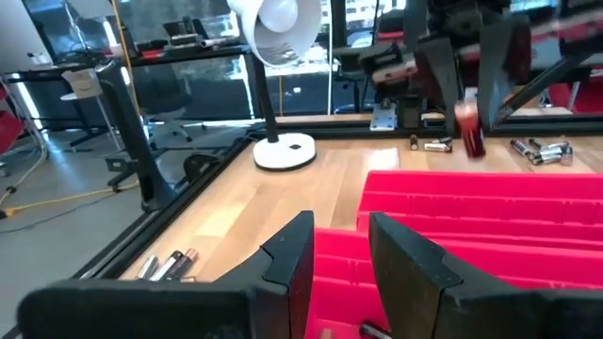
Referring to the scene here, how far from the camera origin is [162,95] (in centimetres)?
338.2

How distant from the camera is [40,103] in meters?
3.63

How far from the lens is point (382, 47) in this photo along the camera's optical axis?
10.91 inches

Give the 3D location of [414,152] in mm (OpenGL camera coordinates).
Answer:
(210, 39, -583)

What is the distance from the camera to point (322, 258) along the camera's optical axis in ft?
0.84

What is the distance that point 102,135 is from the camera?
3.73 metres

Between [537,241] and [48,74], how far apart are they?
4050mm

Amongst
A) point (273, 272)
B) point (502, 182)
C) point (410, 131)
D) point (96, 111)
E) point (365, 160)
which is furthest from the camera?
point (96, 111)

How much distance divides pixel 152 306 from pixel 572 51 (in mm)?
305

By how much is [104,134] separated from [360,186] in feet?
13.61

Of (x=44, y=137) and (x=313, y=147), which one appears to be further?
(x=44, y=137)

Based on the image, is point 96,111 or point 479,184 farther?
point 96,111

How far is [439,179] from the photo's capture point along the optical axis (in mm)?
309

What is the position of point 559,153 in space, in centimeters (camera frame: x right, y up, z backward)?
(42.2, 3.2, -49.9)

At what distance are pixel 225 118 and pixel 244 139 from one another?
3089 mm

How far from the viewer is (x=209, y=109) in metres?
3.59

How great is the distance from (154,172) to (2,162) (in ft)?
7.80

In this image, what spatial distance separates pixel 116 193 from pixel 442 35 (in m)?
2.81

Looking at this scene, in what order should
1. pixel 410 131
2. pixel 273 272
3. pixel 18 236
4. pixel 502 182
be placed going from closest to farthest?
1. pixel 273 272
2. pixel 502 182
3. pixel 410 131
4. pixel 18 236

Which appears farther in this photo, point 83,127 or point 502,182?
point 83,127

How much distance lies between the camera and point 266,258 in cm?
7.0

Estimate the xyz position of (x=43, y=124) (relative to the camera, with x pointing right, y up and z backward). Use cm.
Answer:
(-322.8, 59.2, -374.2)

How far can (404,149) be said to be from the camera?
60.1 centimetres
